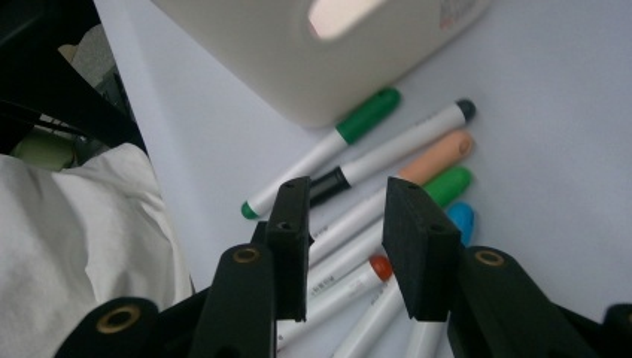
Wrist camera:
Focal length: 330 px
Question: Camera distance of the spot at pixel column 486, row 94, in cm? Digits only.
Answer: 20.4

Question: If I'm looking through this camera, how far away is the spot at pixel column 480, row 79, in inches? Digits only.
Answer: 8.2

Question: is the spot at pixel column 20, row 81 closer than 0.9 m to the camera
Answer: yes

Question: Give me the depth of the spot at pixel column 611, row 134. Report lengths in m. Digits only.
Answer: 0.177

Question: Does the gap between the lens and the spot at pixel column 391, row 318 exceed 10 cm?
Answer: yes

